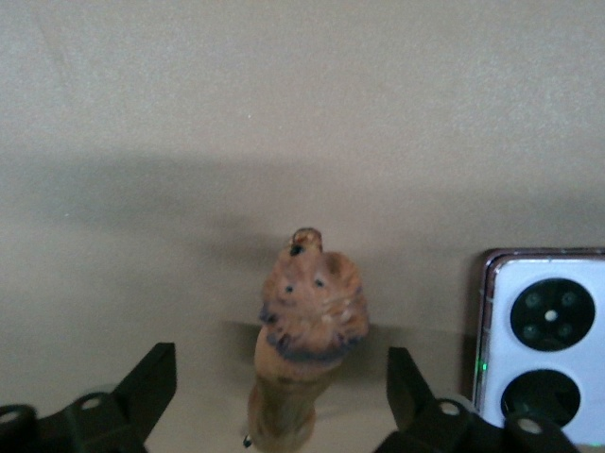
alignment move for the phone located at (541, 335) in meters? Round it. 0.10 to the right, then 0.02 up
